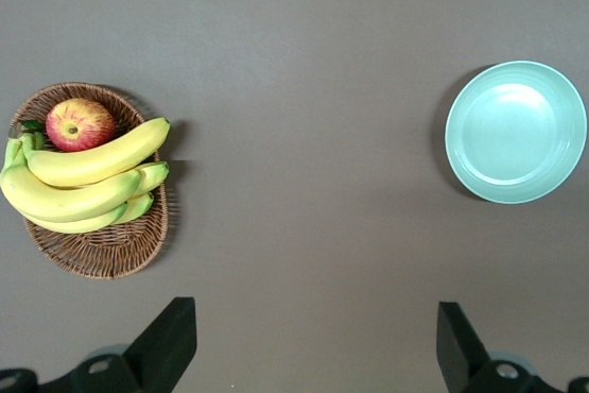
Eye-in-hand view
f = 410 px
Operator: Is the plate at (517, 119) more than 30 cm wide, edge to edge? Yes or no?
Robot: no
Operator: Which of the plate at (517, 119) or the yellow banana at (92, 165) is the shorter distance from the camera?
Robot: the yellow banana
